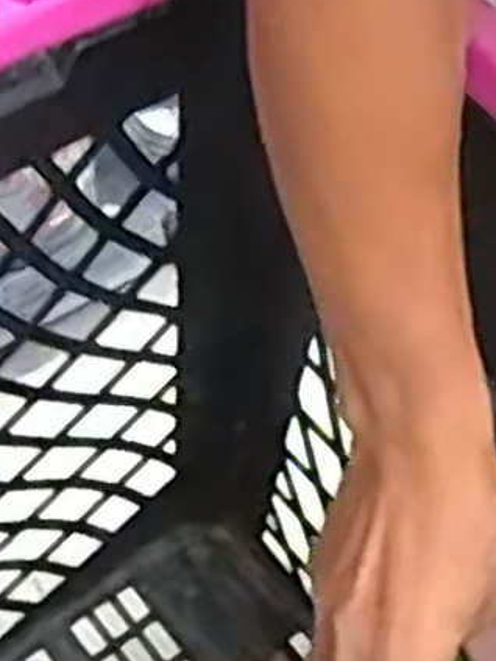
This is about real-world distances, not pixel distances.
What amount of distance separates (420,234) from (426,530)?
11.0cm

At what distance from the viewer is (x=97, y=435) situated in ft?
2.18

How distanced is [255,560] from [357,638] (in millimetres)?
341

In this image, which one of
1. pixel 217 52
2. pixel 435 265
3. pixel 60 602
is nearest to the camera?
pixel 435 265

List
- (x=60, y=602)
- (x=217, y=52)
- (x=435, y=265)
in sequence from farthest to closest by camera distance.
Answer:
1. (x=60, y=602)
2. (x=217, y=52)
3. (x=435, y=265)

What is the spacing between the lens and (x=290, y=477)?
2.355 ft

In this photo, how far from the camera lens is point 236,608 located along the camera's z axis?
2.637ft

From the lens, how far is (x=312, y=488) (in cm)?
70.4

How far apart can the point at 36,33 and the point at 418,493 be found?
0.706ft

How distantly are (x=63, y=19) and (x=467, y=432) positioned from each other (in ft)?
0.68

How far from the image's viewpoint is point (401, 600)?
45.9 cm

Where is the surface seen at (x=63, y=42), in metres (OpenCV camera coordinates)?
(-0.069, -0.107, 0.453)

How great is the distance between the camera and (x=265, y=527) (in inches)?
30.69

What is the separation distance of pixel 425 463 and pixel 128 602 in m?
0.38

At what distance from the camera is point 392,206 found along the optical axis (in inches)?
16.22

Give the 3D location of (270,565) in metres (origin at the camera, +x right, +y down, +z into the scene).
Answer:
(0.013, 0.147, 0.808)

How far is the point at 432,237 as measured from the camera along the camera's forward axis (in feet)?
1.38

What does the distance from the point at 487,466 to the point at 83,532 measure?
1.100ft

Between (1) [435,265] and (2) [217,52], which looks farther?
(2) [217,52]

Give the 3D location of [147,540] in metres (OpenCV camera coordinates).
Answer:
(-0.063, 0.129, 0.785)

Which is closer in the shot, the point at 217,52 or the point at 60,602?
the point at 217,52

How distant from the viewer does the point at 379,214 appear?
1.354ft

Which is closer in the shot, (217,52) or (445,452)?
(445,452)
